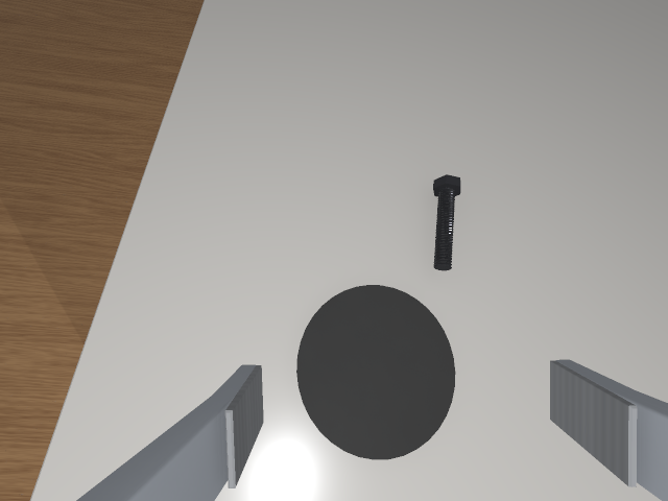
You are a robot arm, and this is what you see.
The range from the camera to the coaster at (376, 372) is 6.7 inches.
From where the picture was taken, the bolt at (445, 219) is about 7.7 inches away.
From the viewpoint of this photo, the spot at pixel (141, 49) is 44.2 inches away.
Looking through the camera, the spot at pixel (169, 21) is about 46.7 inches away.
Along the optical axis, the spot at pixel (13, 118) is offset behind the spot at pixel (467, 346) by 30.9 inches.
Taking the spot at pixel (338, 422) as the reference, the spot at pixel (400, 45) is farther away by 4.4 inches.
